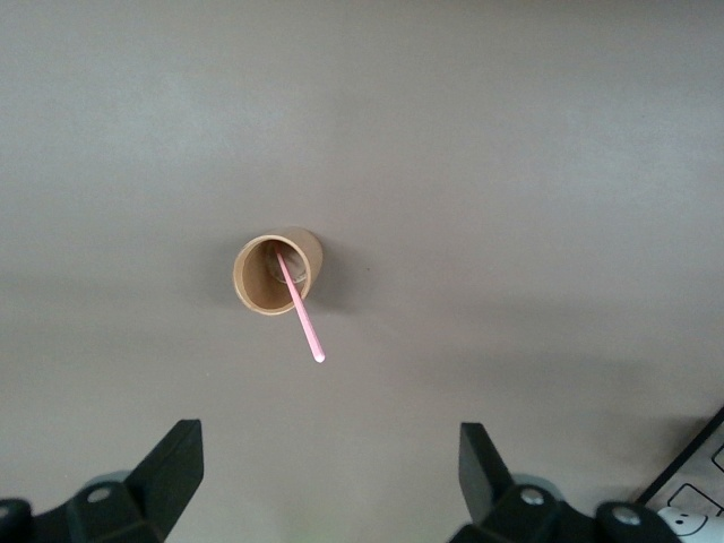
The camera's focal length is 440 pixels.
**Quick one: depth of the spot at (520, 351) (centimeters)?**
58.1

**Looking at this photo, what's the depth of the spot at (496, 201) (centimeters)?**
54.4

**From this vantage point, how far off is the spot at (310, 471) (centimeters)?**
61.7

